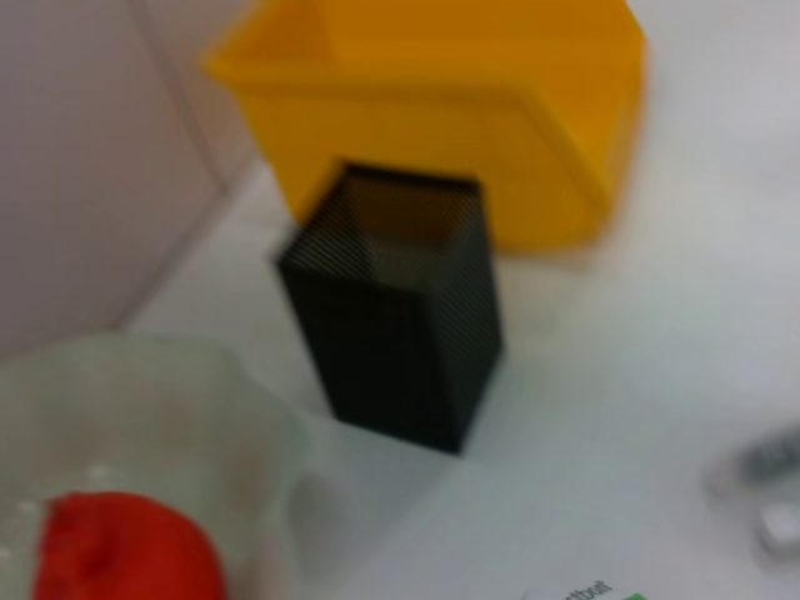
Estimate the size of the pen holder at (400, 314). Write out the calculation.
True span ~ 12.8 cm
Edge pixels: (372, 430), (408, 171)
Apparent span = sqrt((408 - 372)**2 + (430 - 171)**2) = 261 px
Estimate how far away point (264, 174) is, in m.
0.533
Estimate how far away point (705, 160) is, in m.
0.453
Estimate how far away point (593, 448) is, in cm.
34.4
